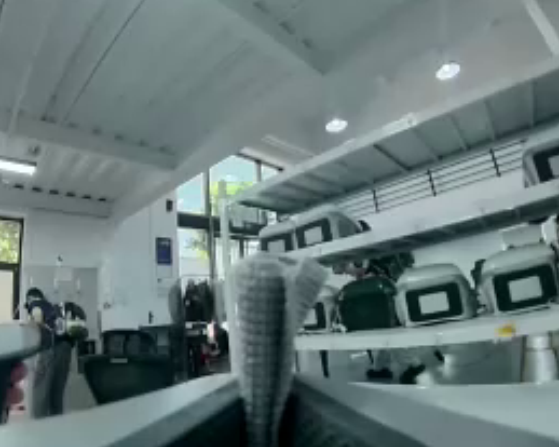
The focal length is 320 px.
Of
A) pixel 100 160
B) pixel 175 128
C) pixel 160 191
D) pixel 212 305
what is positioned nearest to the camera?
pixel 175 128

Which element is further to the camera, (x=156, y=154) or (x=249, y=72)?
(x=156, y=154)

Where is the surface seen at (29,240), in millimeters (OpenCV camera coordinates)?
(-3284, 250, 3591)

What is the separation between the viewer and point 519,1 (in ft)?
4.52

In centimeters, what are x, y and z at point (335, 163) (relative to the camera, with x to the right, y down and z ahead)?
(28.5, -30.5, 161.1)

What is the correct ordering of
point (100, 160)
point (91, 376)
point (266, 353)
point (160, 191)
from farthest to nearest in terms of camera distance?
point (160, 191), point (100, 160), point (91, 376), point (266, 353)

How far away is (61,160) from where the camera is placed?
10.496 feet

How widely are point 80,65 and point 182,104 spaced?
2.954ft

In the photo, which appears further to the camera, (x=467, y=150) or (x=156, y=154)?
(x=156, y=154)

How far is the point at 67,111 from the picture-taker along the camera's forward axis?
7.800 feet

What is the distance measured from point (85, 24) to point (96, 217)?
3373 millimetres

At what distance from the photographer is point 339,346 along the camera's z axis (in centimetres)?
135.7

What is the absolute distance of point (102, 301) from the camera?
396.5cm

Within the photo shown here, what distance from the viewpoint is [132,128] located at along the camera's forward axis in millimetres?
2834

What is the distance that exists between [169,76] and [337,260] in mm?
1813

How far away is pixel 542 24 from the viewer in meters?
1.31

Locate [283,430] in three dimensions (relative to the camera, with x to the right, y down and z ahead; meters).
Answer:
(0.002, 0.062, 0.088)

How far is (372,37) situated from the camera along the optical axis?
6.432ft

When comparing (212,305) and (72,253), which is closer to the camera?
(72,253)

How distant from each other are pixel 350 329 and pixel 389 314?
0.686 feet

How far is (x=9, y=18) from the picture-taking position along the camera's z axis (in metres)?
1.38

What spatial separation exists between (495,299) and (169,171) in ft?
10.38

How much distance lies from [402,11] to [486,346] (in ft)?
12.47
